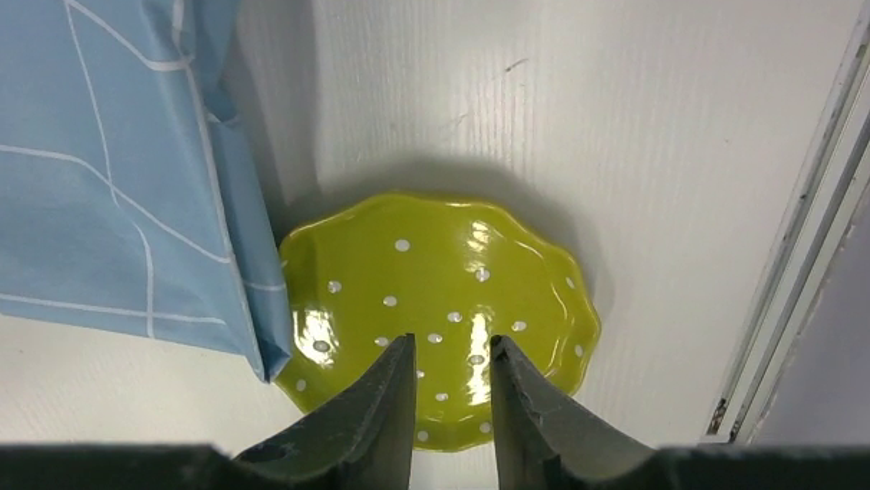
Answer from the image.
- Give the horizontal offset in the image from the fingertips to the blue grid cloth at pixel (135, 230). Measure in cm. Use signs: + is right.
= -16.7
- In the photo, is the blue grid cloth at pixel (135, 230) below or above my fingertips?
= above
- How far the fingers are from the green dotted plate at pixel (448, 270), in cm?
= 15.4
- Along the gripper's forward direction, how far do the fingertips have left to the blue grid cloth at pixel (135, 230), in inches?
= 4.8
